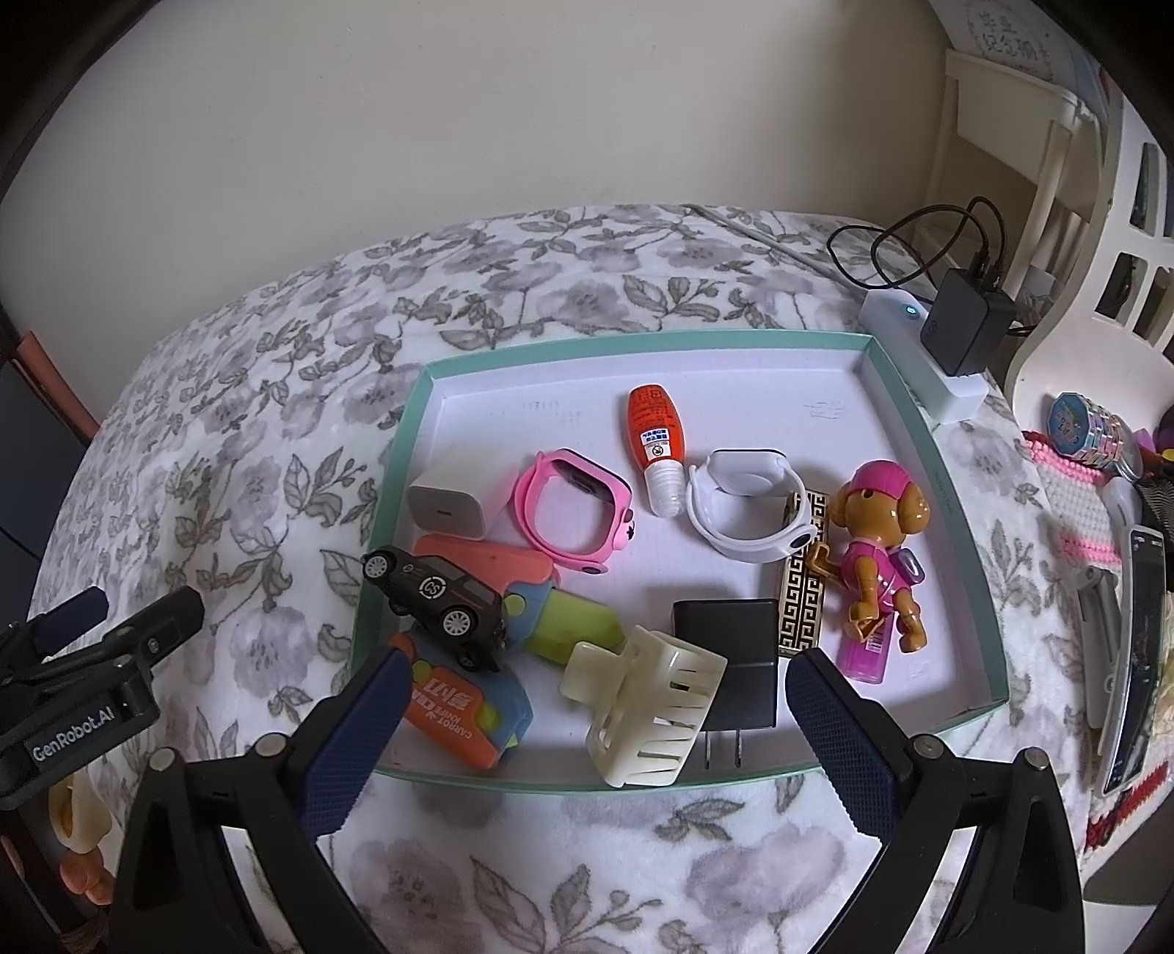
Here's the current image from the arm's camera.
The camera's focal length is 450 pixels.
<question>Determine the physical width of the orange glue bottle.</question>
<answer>About 2.5 centimeters</answer>
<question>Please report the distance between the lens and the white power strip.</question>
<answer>About 25.1 centimeters</answer>
